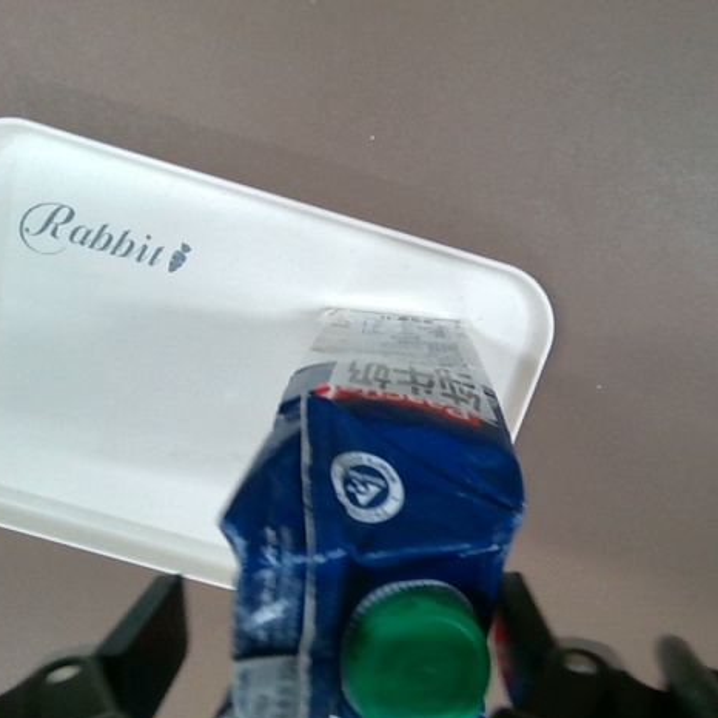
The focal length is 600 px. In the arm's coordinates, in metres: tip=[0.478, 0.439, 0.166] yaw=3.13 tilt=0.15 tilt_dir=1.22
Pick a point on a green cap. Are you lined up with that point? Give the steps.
Green cap: pixel (416, 661)
Where the gripper would land: (338, 589)
Gap right in the image ~ 0.020 m
Gap up in the image ~ 0.011 m, after correcting for the viewing angle (in raw pixels, the point is below the landing spot)
Image right, in the arm's axes = (cos(yaw), sin(yaw)) = (cos(3.13), sin(3.13)) = (-1.000, 0.012)
Image up, in the arm's axes = (-sin(yaw), cos(yaw)) = (-0.012, -1.000)
Move = gap right * image right + gap up * image up = 0.020 * (-1.000, 0.012) + 0.011 * (-0.012, -1.000) = (-0.020, -0.011) m
Goal = tip + move = (0.478, 0.439) + (-0.020, -0.011) = (0.458, 0.428) m
Length of the move = sqrt((-0.020)**2 + (-0.011)**2) = 0.023 m
Lined up (within 0.02 m)? 0.023 >= 0.02, so no
